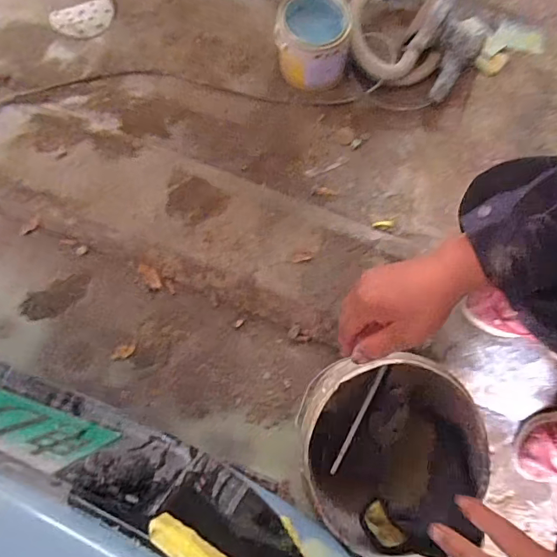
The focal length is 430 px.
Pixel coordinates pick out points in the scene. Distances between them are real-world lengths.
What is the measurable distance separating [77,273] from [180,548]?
0.732 meters

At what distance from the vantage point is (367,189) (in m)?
0.934

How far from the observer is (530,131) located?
93.3cm

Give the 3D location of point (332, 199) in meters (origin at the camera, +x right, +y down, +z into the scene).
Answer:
(0.127, -0.181, 0.934)

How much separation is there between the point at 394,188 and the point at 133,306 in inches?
24.14

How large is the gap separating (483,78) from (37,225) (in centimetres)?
107.2

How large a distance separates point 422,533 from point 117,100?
3.447 feet

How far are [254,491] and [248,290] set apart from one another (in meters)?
0.434

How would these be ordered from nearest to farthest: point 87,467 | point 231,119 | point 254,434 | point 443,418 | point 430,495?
point 87,467 → point 430,495 → point 443,418 → point 254,434 → point 231,119

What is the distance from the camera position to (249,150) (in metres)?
0.962

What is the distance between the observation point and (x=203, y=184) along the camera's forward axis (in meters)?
0.938

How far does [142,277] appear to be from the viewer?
3.046 feet

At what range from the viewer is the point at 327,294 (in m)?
0.874

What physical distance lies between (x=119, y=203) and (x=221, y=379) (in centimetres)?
41.8

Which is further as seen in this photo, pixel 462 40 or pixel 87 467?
pixel 462 40

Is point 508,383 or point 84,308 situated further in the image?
point 84,308

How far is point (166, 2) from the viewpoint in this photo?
1074mm

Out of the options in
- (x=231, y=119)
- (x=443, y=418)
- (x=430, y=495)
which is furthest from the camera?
(x=231, y=119)

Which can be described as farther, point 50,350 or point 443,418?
point 50,350

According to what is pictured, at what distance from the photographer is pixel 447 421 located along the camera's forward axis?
0.757 m

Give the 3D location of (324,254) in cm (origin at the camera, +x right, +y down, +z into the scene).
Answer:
(10.0, -5.5, 87.8)

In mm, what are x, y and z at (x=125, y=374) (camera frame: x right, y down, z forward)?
(-290, 178, 910)

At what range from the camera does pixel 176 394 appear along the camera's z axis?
2.942 ft
